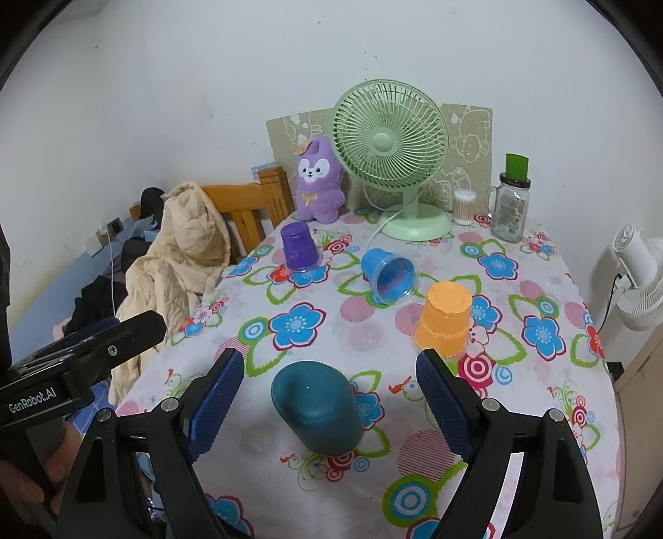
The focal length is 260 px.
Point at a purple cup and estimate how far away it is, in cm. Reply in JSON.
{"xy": [300, 249], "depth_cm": 46.0}
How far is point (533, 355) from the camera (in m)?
0.248
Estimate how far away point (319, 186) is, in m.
0.590
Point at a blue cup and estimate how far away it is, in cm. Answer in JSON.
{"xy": [311, 395], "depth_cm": 16.5}
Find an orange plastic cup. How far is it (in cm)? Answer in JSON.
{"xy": [443, 326], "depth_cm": 25.4}
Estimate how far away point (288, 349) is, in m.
0.341
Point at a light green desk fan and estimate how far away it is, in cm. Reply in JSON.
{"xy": [390, 133], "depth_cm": 35.6}
